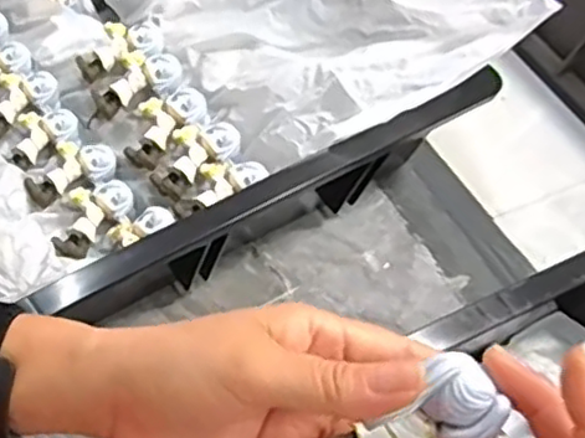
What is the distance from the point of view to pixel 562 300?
1.531 feet

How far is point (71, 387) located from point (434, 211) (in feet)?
1.151

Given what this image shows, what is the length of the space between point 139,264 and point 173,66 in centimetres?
16.6

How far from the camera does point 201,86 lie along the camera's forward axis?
1.628 feet

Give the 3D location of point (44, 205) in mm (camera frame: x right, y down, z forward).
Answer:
(-161, -10, 454)

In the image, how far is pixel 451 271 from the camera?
1.747 ft

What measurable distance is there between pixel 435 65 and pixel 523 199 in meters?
0.159

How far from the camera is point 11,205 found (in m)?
0.422

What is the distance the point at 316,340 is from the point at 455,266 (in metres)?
0.280

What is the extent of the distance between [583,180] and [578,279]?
0.178 m

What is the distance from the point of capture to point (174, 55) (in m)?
0.499

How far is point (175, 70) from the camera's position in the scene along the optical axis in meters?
0.482

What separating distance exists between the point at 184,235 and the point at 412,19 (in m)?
0.223

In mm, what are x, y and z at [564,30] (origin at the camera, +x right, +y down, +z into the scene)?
(178, -131, 610)

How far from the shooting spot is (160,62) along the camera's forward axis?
18.85 inches

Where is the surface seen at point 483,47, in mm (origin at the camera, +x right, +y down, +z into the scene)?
(96, -93, 461)

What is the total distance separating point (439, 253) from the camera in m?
0.537

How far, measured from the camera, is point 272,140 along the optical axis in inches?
18.34
